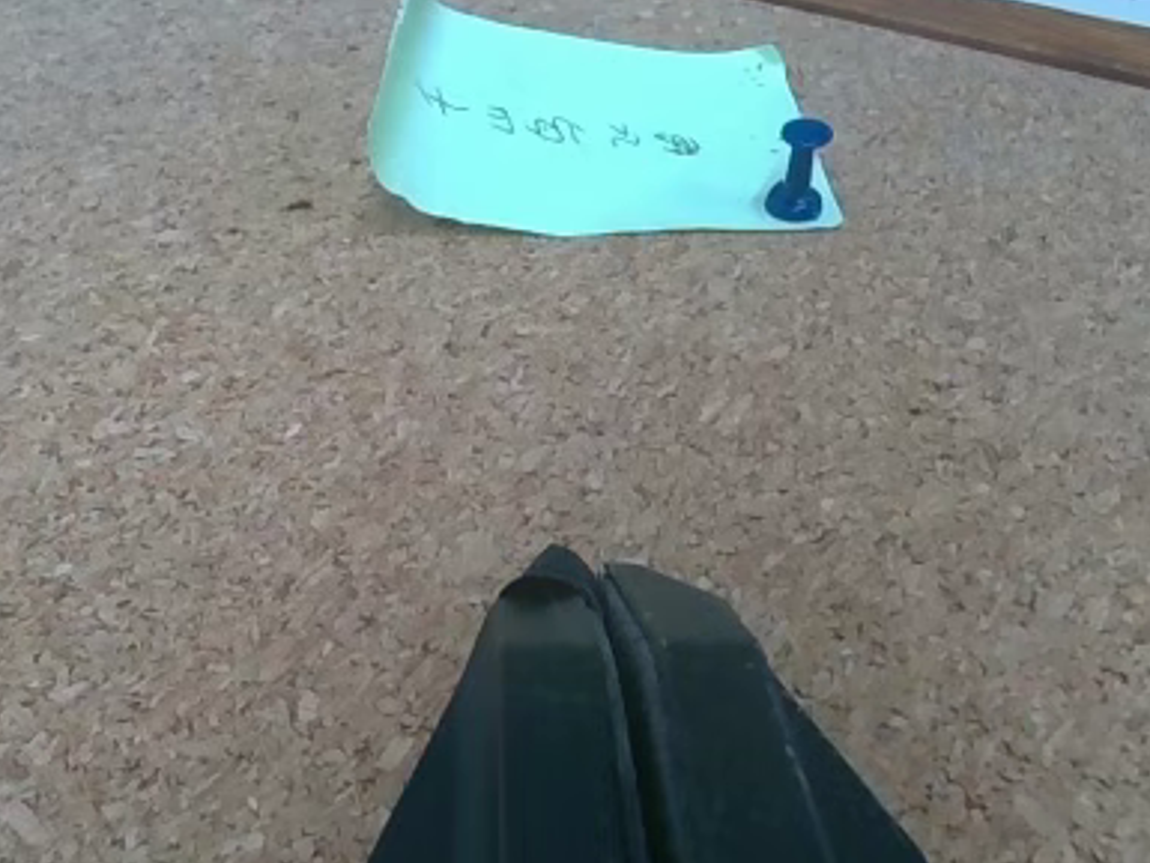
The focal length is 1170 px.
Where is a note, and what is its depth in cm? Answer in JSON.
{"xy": [577, 132], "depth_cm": 19.5}
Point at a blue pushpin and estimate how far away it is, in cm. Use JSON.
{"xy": [805, 168], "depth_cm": 17.4}
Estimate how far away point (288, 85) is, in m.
0.212
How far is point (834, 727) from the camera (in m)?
0.114
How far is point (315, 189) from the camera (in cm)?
18.6
